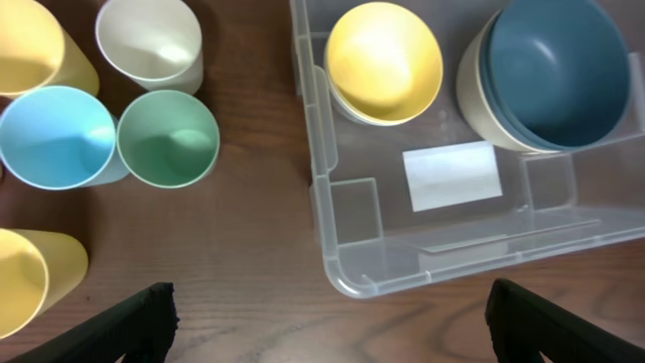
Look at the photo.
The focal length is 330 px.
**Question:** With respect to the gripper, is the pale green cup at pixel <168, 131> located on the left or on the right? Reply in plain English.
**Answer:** Horizontally, the pale green cup at pixel <168, 131> is offset from the gripper to the left.

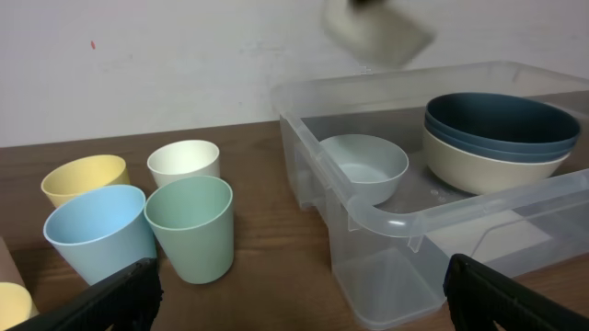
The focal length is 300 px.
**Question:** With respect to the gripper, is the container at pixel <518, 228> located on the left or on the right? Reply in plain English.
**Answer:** Horizontally, the container at pixel <518, 228> is offset from the gripper to the right.

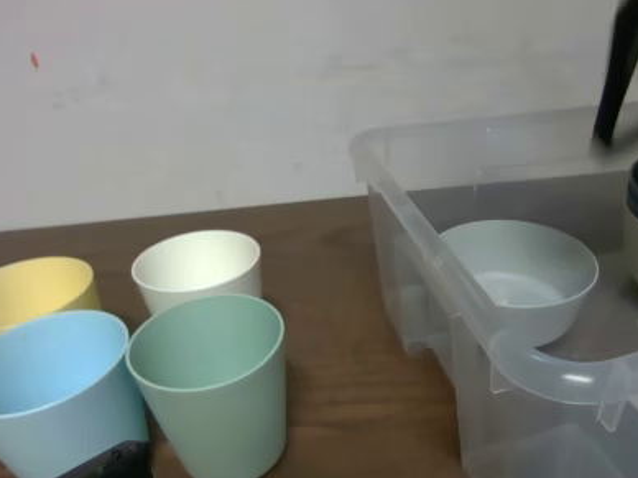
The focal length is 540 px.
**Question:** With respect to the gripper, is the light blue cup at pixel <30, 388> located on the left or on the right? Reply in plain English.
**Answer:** Horizontally, the light blue cup at pixel <30, 388> is offset from the gripper to the left.

